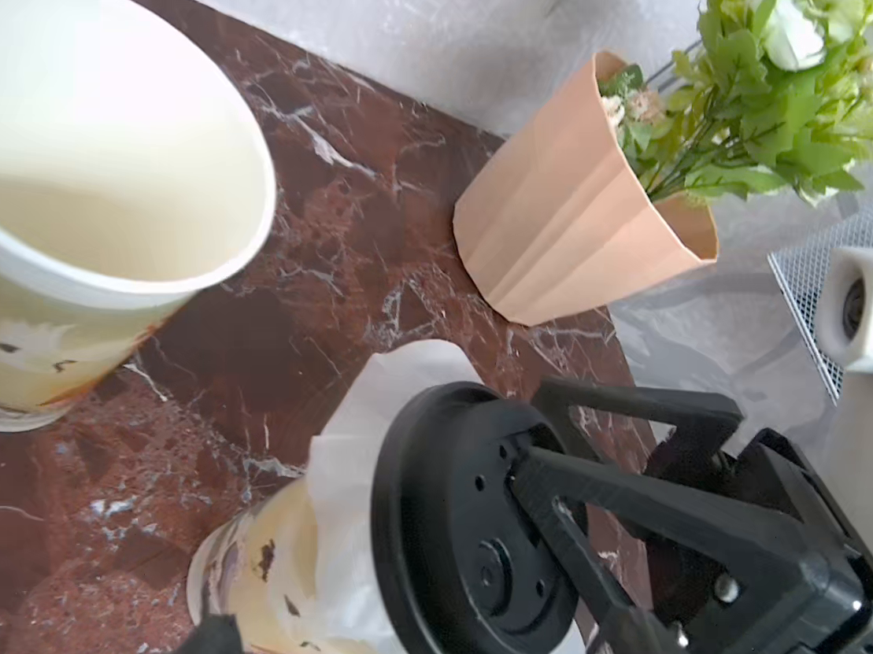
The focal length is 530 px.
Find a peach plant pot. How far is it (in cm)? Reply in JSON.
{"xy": [566, 238], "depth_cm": 43.6}
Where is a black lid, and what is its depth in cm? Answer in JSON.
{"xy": [477, 589], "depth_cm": 14.4}
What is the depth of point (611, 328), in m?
0.716
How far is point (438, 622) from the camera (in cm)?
14.5
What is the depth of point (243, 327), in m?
0.338
